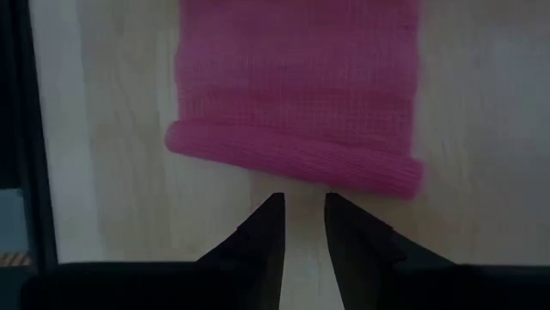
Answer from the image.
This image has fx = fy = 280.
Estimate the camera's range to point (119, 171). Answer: around 14cm
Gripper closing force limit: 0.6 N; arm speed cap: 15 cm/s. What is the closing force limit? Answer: The gripper closing force limit is 0.6 N.
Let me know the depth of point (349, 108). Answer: around 10cm
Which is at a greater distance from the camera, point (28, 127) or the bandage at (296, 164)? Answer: point (28, 127)
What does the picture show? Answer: A partly rolled pink cloth lies on a pale surface, with two dark gripper fingers in front of it.
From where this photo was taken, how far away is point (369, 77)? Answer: around 10cm
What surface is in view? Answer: It is a pale, light wood-look surface.
